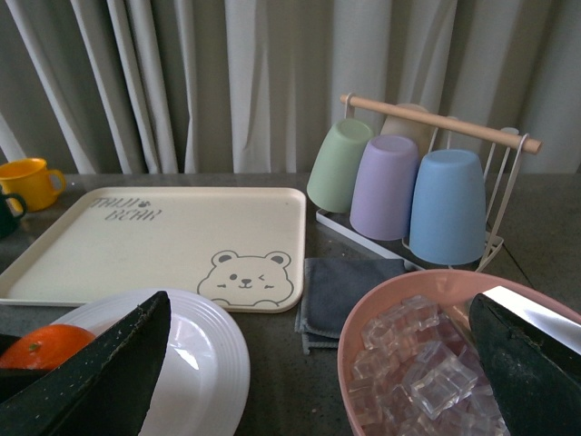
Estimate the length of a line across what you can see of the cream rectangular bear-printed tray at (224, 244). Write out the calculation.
Actual span ≈ 37.8 cm
Opposite edges: (33, 243), (303, 250)
Span in pixels = √((303 - 33)² + (250 - 243)²) = 270 px
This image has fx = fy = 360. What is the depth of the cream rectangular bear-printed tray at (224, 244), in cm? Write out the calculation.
Depth = focal length · actual span / span in pixels = 360 · 37.8 / 270 = 50.4 cm
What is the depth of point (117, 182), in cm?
67.7
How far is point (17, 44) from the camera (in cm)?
58.9
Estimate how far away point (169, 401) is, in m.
0.309
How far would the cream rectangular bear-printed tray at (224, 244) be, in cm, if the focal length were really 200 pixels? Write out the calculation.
Depth = focal length · actual span / span in pixels = 200 · 37.8 / 270 = 28.0 cm
